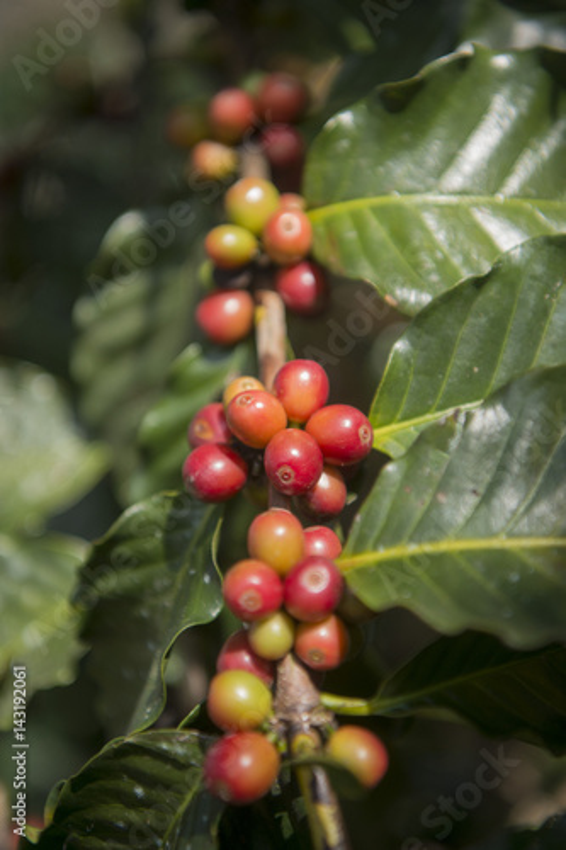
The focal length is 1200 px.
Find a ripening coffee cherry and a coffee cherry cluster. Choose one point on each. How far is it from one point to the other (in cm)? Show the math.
Ripening coffee cherry: pixel (240, 767), depth: about 21.5 cm
Coffee cherry cluster: pixel (266, 634), depth: about 23.2 cm
Gap in the image plane: about 2.1 cm
Depth gap = 23.2 - 21.5 = 1.7 cm
Straight-line distance = sqrt(gap in the image plane^2 + depth gap^2) = sqrt(2.1^2 + 1.7^2) = 2.7 cm
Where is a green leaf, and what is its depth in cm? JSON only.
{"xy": [136, 323], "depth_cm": 36.3}
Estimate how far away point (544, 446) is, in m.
0.228
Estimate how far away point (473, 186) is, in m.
0.274
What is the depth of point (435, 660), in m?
0.244
